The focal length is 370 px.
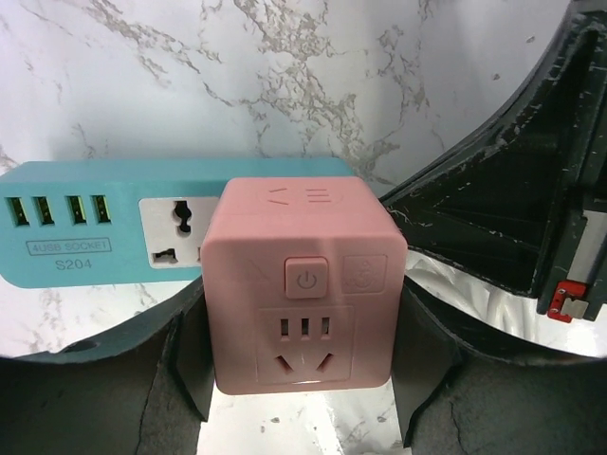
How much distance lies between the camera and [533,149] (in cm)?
12.0

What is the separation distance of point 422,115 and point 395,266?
0.11 metres

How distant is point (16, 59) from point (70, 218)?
94mm

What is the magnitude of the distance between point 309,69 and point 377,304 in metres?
0.13

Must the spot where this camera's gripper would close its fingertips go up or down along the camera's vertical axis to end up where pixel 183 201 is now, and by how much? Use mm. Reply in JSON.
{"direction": "up", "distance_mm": 30}

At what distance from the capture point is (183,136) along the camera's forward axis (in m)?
0.19

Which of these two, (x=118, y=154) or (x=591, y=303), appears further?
(x=118, y=154)

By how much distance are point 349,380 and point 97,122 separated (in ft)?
0.57

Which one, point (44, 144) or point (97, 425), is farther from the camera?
point (44, 144)

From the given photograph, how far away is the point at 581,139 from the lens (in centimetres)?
10.6

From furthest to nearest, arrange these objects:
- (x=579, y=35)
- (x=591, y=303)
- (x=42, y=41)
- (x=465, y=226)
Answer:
1. (x=42, y=41)
2. (x=465, y=226)
3. (x=591, y=303)
4. (x=579, y=35)

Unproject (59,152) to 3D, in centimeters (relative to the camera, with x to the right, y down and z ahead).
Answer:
(-13.0, -4.0, 19.2)

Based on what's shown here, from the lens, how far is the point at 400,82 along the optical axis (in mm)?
187

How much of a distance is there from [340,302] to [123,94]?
0.510 ft

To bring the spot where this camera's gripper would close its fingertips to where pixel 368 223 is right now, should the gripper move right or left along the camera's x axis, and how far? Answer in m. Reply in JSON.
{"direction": "right", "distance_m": 0.019}

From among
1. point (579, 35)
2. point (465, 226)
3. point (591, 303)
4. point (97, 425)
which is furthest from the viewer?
point (465, 226)

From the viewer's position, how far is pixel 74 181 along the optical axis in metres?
0.15

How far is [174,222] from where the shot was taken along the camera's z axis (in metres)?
0.16

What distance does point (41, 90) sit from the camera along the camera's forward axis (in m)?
0.18

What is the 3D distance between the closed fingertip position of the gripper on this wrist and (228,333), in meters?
0.05

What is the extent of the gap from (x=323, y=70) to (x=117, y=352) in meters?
0.16

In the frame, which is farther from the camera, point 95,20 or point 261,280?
point 95,20

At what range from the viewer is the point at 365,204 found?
124mm

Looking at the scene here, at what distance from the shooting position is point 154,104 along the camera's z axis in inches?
7.35

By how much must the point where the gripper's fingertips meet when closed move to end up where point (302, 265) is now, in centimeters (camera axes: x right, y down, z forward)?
(0.0, -0.8, -4.7)

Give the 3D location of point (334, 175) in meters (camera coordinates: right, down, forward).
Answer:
(0.011, -0.023, 0.165)

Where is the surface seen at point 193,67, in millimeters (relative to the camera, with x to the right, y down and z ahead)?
(-57, -79, 182)
